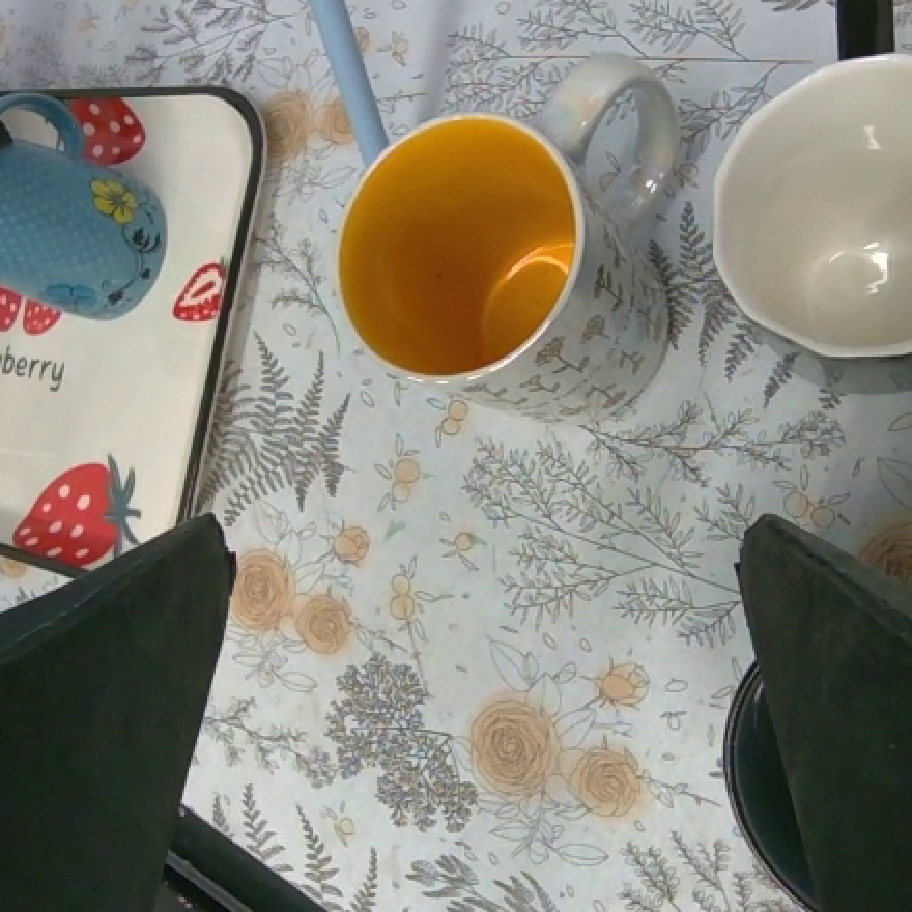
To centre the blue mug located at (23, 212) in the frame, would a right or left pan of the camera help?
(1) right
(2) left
2
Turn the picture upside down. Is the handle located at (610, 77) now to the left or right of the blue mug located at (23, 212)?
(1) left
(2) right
1
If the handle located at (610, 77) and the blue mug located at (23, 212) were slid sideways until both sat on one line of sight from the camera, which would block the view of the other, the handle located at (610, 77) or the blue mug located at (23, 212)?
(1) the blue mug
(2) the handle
2
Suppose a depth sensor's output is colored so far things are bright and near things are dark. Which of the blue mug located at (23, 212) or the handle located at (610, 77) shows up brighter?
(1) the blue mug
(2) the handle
1
